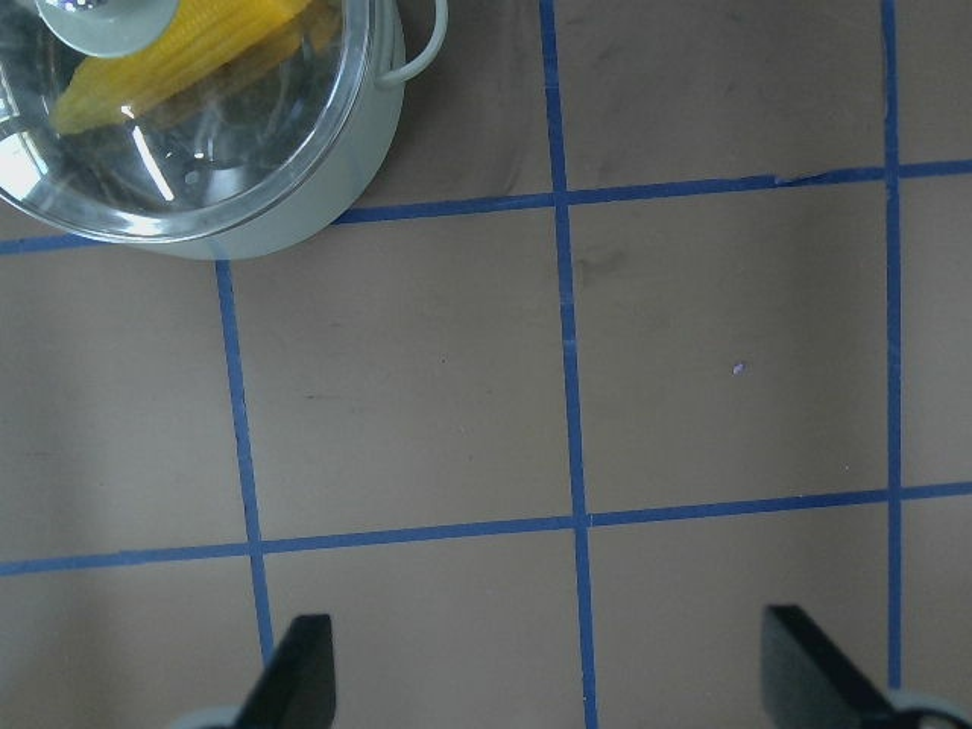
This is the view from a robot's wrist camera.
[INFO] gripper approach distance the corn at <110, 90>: 10 in.
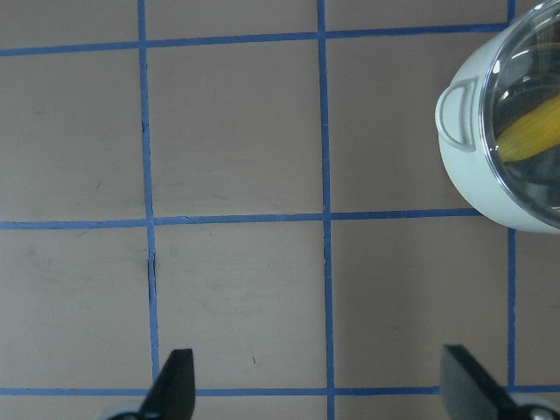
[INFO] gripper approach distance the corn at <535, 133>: 11 in.
